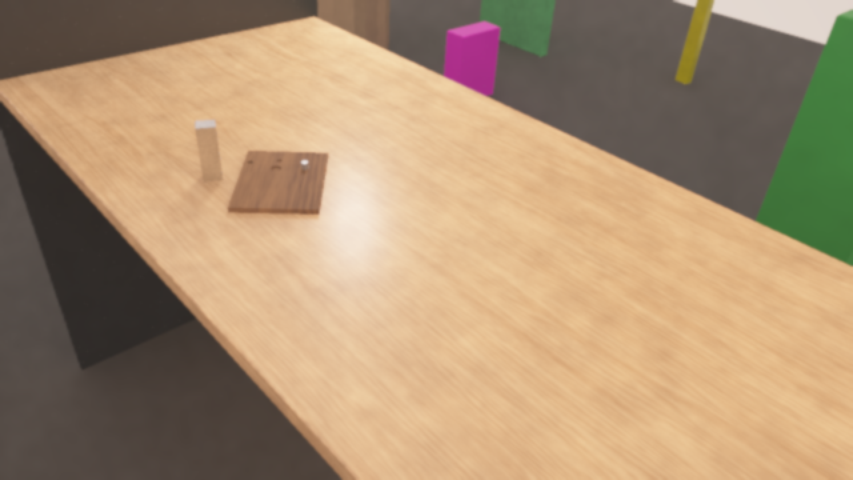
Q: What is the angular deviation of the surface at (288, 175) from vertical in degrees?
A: 90
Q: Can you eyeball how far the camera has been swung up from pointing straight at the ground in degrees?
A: 55
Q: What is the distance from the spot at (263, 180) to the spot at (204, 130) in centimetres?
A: 12.0
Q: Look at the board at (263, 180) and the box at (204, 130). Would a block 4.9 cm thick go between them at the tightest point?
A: nope
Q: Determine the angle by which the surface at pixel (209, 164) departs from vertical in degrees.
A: 0
